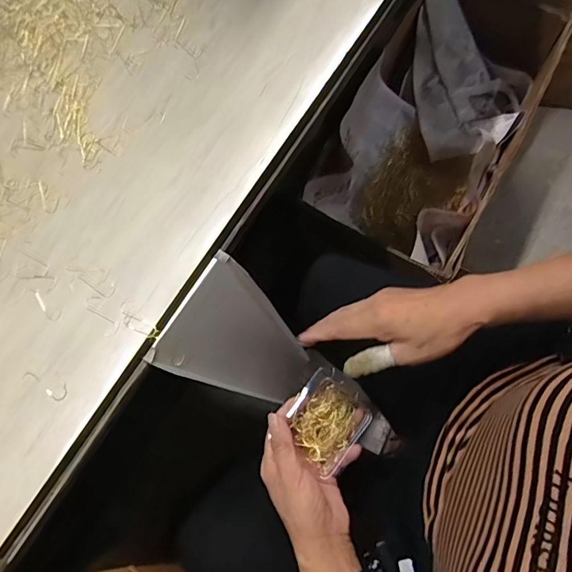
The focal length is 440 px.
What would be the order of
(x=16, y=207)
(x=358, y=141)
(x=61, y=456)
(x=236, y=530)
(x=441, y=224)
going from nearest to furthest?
(x=61, y=456)
(x=16, y=207)
(x=236, y=530)
(x=441, y=224)
(x=358, y=141)

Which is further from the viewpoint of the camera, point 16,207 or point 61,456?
point 16,207

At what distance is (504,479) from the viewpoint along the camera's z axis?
0.288 meters

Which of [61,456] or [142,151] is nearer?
[61,456]

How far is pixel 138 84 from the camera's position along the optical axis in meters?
0.459

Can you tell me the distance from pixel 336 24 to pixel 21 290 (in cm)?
40.4

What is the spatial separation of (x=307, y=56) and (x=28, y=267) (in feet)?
1.119

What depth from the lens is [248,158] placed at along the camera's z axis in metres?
0.424

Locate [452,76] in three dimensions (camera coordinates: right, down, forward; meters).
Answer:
(0.360, -0.452, 0.960)

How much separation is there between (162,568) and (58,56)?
585 millimetres

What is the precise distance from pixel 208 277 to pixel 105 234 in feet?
0.340

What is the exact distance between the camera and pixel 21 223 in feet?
1.379

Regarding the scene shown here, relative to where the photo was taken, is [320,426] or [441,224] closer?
[320,426]

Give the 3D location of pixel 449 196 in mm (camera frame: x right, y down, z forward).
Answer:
(328, -180, 890)

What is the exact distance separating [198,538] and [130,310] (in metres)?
0.298

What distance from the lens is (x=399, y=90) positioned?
3.167ft

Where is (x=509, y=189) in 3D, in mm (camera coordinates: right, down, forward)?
(619, -267, 1232)

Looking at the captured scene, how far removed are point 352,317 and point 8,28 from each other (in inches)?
19.33

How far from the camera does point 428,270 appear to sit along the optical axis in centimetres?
71.7

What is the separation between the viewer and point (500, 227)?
1284 millimetres

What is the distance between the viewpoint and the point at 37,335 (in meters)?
0.390

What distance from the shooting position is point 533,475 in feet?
0.884

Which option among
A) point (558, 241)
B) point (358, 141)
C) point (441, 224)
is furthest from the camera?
point (558, 241)
